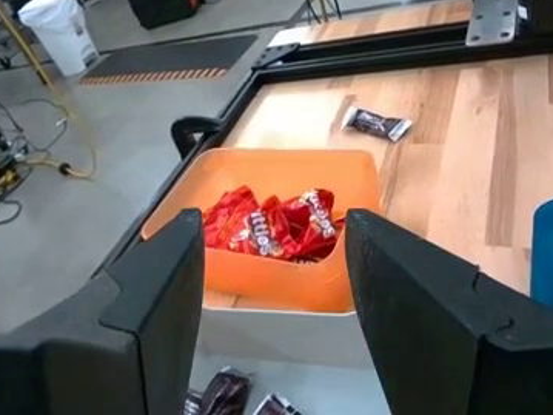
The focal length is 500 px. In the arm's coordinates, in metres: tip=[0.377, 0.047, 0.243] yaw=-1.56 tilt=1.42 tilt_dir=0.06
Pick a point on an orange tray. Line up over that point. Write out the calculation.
Orange tray: pixel (279, 173)
Spot straight below the gripper: below the image
Gap right in the image ≈ -0.029 m
Gap up in the image ≈ 0.316 m
Image right, in the arm's axes = (cos(yaw), sin(yaw)) = (cos(-1.56), sin(-1.56)) = (0.011, -1.000)
Image up, in the arm's axes = (-sin(yaw), cos(yaw)) = (1.000, 0.011)
Move = gap right × image right + gap up × image up = -0.029 × (0.011, -1.000) + 0.316 × (1.000, 0.011) = (0.316, 0.032) m
Target = tip + move = (0.377, 0.047) + (0.316, 0.032) = (0.693, 0.079) m
Length of the move = √(0.316² + 0.032²) = 0.318 m
Lined up before moving (within 0.02 m)? 0.318 ≥ 0.02, so no
